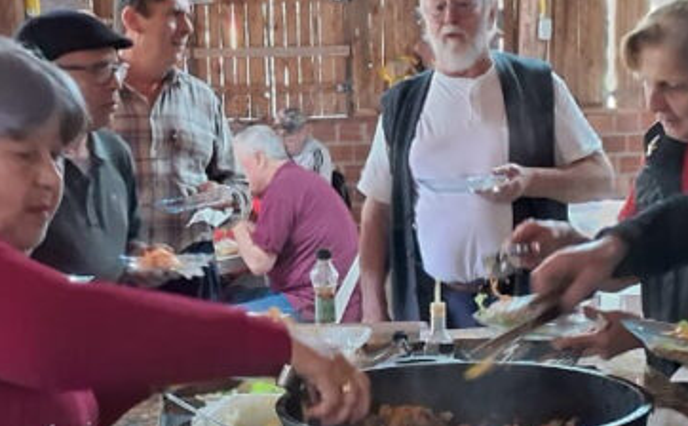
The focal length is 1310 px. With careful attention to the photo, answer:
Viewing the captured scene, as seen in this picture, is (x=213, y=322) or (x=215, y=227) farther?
(x=215, y=227)

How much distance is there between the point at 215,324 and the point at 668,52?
5.10 feet

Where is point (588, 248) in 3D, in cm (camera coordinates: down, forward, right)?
(6, 236, 44)

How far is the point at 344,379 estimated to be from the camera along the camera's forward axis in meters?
1.61

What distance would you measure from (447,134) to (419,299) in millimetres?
525

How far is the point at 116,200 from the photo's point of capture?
3.57m

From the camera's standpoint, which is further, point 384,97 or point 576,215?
point 576,215

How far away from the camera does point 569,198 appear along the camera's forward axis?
385 cm

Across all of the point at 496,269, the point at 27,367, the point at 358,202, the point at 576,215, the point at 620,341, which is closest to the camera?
the point at 27,367

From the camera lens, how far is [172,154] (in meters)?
4.40

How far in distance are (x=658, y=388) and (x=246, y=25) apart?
9.76 m

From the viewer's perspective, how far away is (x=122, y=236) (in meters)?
3.60

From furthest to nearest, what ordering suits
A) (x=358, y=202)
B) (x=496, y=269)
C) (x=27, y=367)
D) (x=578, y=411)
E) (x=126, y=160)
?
(x=358, y=202) > (x=126, y=160) > (x=496, y=269) > (x=578, y=411) > (x=27, y=367)

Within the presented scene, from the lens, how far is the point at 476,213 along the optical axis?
3887 millimetres

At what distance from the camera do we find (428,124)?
4031 mm

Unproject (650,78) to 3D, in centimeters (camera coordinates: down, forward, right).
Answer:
(-29, 278, 65)

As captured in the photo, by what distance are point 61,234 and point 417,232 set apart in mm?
1187

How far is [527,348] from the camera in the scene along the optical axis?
238 centimetres

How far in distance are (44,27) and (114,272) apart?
0.68 m

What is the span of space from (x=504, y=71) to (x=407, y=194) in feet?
1.60

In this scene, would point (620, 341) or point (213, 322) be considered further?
point (620, 341)

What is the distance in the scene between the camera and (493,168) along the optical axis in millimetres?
3972

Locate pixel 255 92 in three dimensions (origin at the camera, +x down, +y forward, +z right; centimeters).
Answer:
(-109, 1187, -80)
